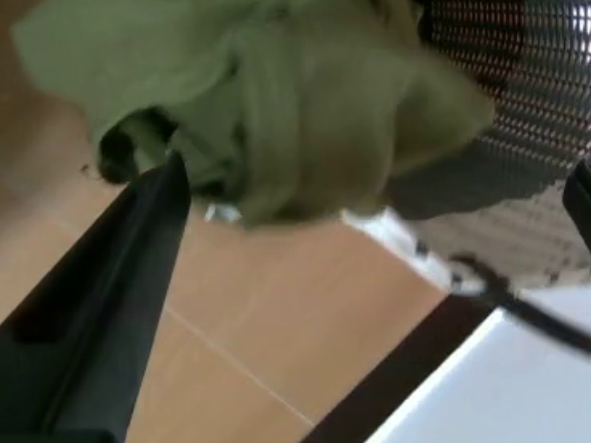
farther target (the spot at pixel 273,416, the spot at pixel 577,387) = spot at pixel 273,416
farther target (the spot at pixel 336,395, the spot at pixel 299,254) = spot at pixel 336,395
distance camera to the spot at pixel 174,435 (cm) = 81.5
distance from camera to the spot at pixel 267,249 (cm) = 74.4
